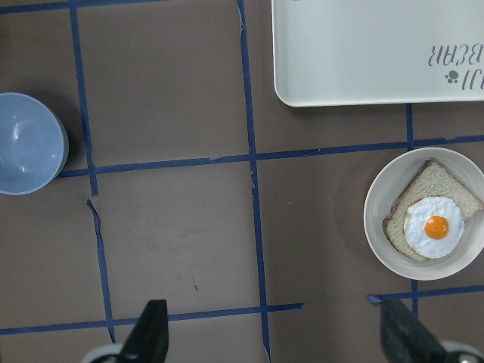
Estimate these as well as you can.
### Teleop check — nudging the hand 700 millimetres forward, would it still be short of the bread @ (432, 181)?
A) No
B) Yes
A

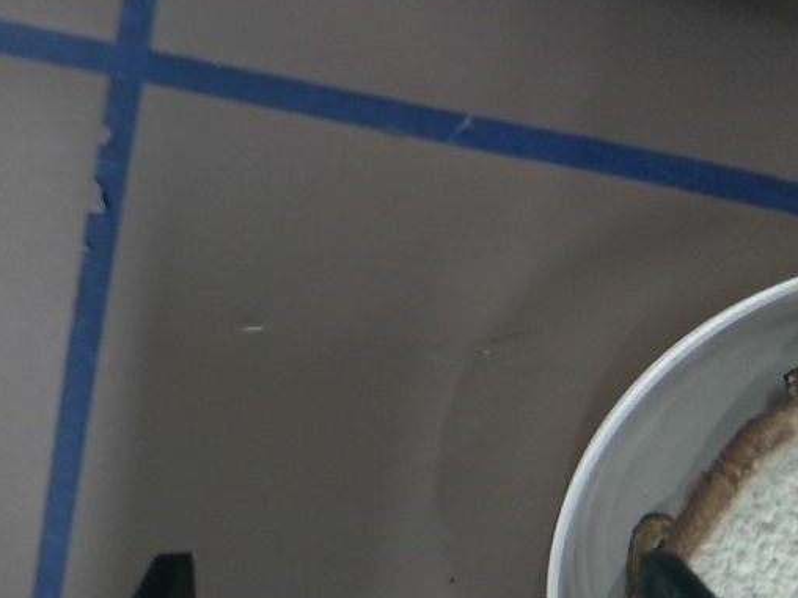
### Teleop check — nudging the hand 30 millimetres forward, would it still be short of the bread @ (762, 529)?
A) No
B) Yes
B

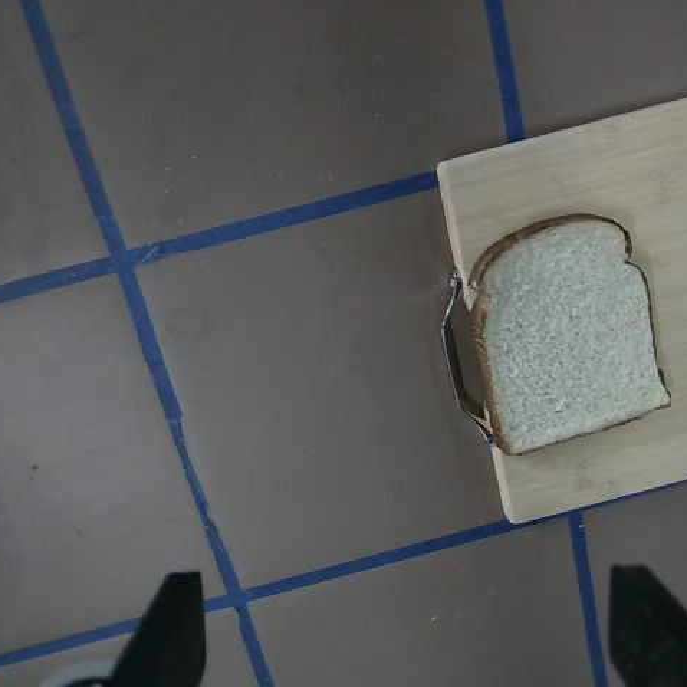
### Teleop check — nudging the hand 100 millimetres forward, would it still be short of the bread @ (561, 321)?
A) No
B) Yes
B

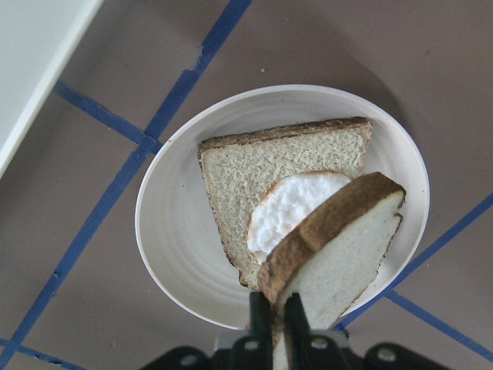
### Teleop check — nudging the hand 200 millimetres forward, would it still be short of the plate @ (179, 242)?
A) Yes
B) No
B

